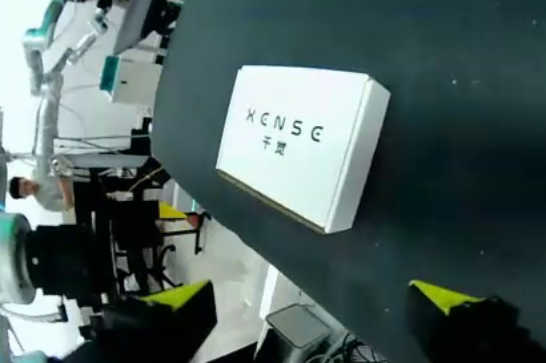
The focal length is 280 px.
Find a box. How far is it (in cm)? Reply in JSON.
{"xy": [301, 142], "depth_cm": 28.0}
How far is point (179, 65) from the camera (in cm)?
60.4
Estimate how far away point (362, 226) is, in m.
0.276
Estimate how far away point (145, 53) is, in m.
2.332
